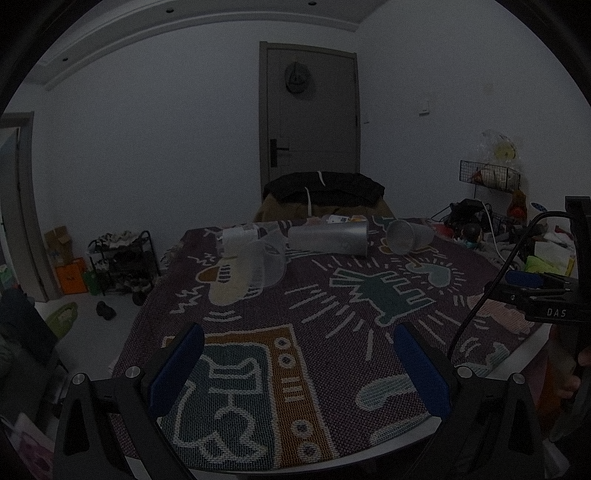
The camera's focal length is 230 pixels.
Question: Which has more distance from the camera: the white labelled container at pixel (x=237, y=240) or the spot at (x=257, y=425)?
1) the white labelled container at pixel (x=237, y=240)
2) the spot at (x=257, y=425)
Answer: 1) the white labelled container at pixel (x=237, y=240)

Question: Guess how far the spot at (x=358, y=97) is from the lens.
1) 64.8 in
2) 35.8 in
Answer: 1) 64.8 in

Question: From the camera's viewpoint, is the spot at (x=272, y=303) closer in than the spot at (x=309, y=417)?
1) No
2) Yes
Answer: 1) No

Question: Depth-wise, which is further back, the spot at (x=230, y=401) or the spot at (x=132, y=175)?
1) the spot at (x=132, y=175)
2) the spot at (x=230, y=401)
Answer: 1) the spot at (x=132, y=175)

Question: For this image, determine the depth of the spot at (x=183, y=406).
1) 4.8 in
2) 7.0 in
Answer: 2) 7.0 in

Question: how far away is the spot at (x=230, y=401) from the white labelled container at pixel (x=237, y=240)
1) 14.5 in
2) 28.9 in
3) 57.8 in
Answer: 1) 14.5 in

